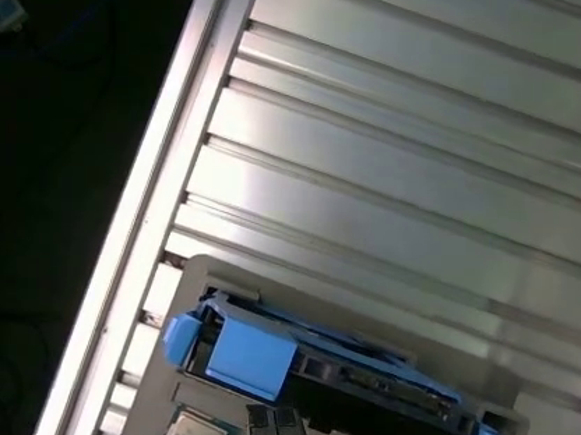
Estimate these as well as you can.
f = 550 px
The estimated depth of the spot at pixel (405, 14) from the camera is 14 in.
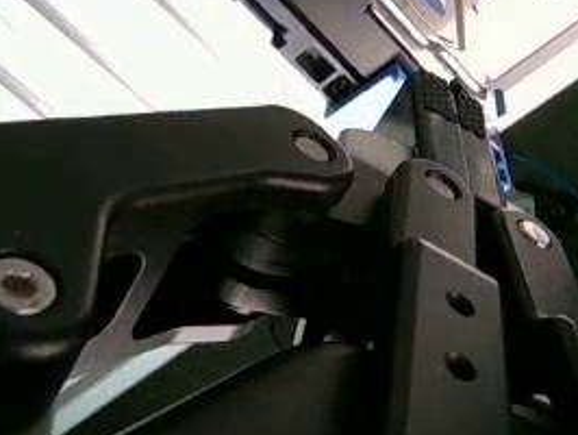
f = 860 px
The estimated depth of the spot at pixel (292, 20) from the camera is 7 in.
